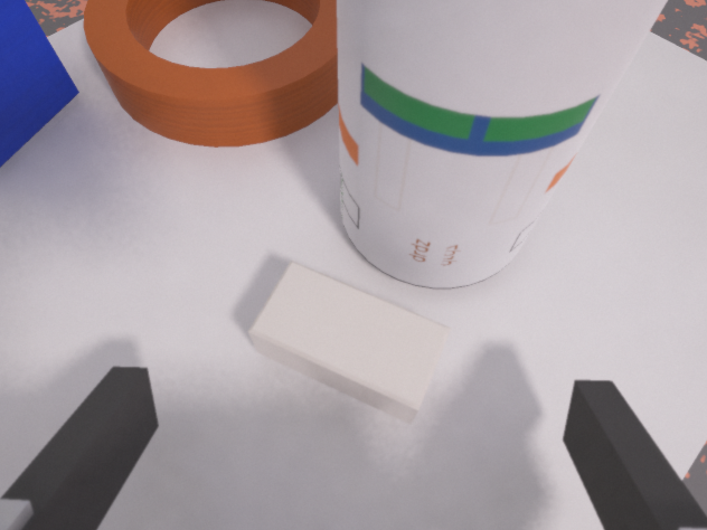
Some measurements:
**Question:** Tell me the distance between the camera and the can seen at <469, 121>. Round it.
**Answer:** roughly 10cm

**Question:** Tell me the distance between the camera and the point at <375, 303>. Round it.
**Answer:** roughly 14cm

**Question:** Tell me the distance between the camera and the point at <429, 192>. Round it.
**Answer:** roughly 12cm

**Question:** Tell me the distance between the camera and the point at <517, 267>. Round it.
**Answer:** roughly 17cm

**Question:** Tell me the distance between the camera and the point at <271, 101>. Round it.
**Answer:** roughly 18cm

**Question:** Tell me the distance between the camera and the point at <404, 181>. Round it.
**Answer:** roughly 12cm

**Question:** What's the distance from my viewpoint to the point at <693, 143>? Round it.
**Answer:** roughly 20cm

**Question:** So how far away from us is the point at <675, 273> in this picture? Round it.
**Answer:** roughly 17cm

